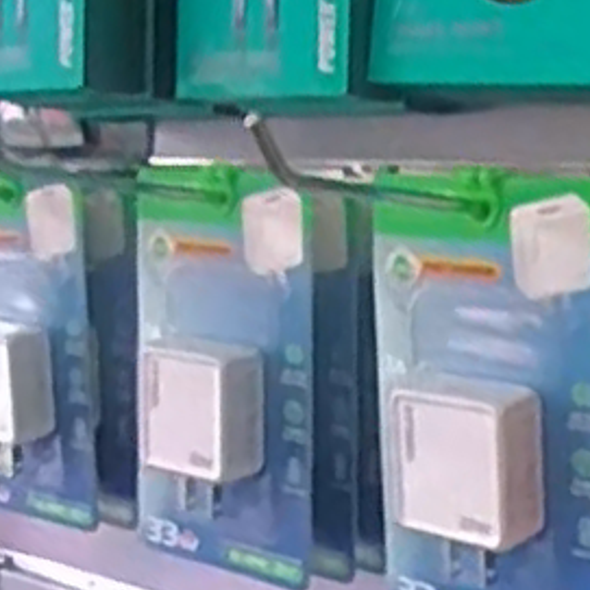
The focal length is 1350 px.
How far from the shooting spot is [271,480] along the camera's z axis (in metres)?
0.489

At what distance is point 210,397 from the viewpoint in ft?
1.537

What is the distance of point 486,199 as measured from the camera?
413mm

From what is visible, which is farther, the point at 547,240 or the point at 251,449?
the point at 251,449

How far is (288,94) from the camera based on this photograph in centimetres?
48.5

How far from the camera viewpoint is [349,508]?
0.507m

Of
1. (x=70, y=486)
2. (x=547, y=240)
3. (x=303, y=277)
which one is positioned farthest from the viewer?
(x=70, y=486)

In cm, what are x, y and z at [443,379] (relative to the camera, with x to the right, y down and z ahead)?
(4.6, 2.7, 42.7)

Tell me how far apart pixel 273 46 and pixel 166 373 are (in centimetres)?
12.4

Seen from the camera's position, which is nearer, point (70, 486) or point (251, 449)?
point (251, 449)

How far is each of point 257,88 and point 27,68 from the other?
99 mm

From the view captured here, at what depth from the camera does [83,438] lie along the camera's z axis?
1.833 ft

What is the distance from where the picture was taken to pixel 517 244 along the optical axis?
409 mm

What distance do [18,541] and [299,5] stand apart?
432 millimetres

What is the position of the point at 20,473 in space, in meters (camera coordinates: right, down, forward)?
(-0.117, 0.076, 0.576)

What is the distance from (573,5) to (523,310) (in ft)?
0.326

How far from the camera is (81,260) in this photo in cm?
54.5

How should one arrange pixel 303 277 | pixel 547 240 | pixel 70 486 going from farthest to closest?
pixel 70 486
pixel 303 277
pixel 547 240

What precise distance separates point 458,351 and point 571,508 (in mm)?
58

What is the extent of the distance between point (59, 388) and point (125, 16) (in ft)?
0.502

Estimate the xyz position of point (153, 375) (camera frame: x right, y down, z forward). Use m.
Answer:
(-0.051, 0.029, 0.489)

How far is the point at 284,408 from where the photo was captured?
0.481 metres
